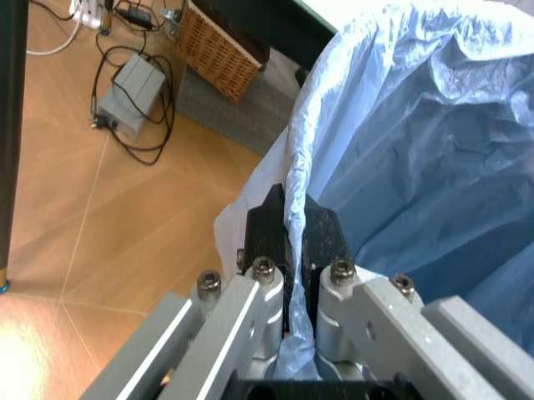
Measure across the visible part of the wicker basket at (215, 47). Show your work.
Real size ≈ 16.9 cm
Edge pixels: (195, 70), (227, 34)
Apparent size = √((227 − 195)² + (70 − 34)²) = 48 px
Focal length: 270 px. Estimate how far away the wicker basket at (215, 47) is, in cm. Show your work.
Distance = focal length × real size ÷ apparent size = 270 × 16.9 ÷ 48 = 95.1 cm
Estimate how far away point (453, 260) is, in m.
0.214
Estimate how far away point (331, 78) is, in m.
0.123
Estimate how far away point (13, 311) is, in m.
0.627
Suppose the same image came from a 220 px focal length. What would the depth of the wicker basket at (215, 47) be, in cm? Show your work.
Distance = focal length × real size ÷ apparent size = 220 × 16.9 ÷ 48 = 77.5 cm
